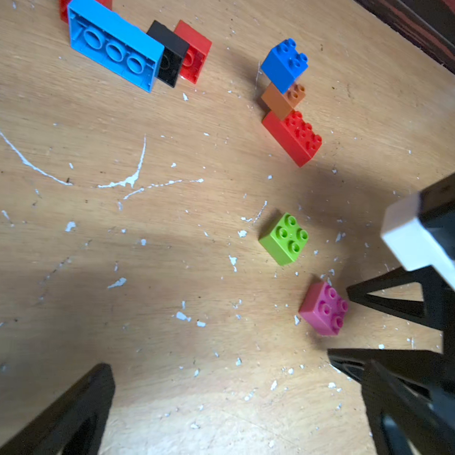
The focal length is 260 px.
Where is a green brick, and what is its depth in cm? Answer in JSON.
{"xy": [284, 240], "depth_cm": 22.5}
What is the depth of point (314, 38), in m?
0.384
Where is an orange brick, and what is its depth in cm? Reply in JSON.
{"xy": [282, 103], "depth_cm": 25.1}
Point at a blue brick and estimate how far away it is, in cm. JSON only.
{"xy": [105, 36], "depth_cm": 19.4}
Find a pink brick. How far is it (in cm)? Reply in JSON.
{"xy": [325, 307], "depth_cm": 22.1}
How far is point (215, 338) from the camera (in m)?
0.191
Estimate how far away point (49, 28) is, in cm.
19.7
